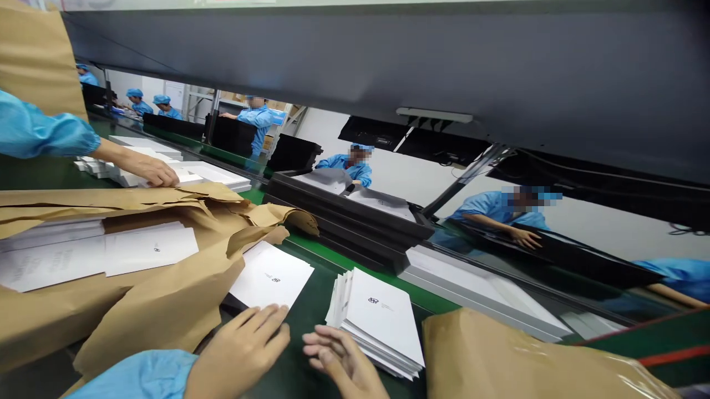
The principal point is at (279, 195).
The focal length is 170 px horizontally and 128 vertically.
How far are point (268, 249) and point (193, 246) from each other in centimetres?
17.2

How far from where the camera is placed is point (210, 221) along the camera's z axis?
1.651ft

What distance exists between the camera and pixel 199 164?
91.2 centimetres

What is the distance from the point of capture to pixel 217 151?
1.939 metres

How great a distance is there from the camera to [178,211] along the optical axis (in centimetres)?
50.4

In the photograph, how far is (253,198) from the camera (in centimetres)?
79.0

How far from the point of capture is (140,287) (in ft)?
0.703

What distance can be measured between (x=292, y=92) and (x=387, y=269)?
1469 mm

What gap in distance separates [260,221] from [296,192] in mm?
155

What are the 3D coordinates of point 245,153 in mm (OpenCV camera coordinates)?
(-370, -609, 1890)

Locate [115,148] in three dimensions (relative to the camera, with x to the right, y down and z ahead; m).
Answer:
(-0.346, -0.132, 0.365)

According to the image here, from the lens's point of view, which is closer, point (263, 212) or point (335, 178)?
point (263, 212)

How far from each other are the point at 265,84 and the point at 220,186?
4.385ft

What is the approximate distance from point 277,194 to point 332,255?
0.292 m

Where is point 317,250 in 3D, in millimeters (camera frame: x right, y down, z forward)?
(113, 222, 518)

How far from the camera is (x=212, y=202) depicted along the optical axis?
0.606 meters

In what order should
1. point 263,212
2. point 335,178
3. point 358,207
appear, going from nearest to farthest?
point 358,207, point 263,212, point 335,178

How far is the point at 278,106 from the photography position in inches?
91.72

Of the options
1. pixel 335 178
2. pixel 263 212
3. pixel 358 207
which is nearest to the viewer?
pixel 358 207

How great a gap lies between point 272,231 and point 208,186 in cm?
28.9

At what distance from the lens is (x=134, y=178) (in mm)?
472

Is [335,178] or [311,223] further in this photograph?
[335,178]
